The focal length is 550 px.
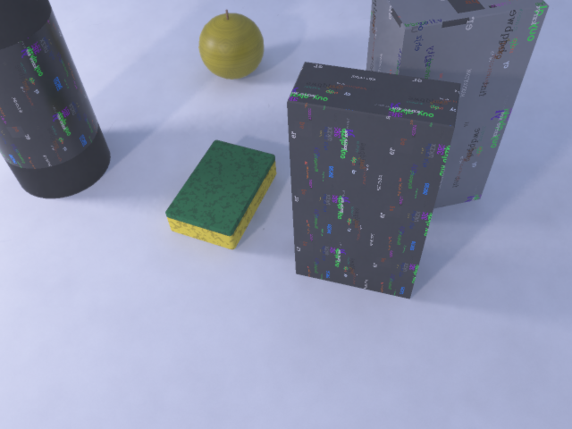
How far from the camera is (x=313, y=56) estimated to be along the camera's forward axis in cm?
62.6

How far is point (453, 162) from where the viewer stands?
435 mm

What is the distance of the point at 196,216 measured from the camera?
45.1 centimetres

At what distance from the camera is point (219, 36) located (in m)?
0.556

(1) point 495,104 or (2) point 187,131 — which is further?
(2) point 187,131

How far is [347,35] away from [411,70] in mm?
319

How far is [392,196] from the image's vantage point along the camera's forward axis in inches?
13.35

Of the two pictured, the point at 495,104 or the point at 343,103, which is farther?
the point at 495,104

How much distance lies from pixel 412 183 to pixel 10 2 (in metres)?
0.295

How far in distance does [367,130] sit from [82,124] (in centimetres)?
28.0

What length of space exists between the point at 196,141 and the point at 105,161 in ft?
0.288

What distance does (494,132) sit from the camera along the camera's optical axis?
0.419 m

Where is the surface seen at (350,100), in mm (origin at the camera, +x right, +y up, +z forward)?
(36, 63, 302)

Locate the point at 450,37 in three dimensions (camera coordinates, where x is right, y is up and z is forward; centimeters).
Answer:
(10.3, 11.0, 34.1)

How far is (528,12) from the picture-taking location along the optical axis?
1.115 feet

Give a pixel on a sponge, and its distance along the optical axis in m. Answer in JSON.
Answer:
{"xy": [222, 194], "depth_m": 0.465}

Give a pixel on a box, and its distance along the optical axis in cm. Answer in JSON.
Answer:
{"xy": [365, 172], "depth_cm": 33.0}

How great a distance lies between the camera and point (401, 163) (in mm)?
316
